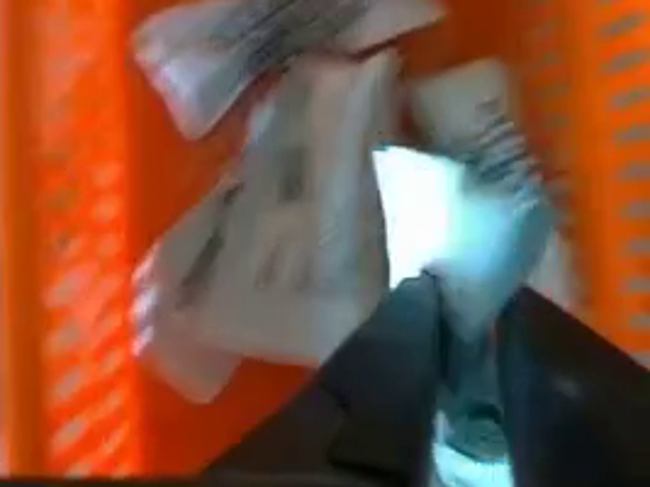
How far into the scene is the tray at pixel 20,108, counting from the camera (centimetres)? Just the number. 11
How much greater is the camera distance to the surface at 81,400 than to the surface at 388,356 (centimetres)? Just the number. 4
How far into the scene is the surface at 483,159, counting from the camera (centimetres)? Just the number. 16
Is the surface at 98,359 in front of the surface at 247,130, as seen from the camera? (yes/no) Yes.
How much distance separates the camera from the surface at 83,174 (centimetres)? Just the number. 13
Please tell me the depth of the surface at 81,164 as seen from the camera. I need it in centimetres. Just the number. 13
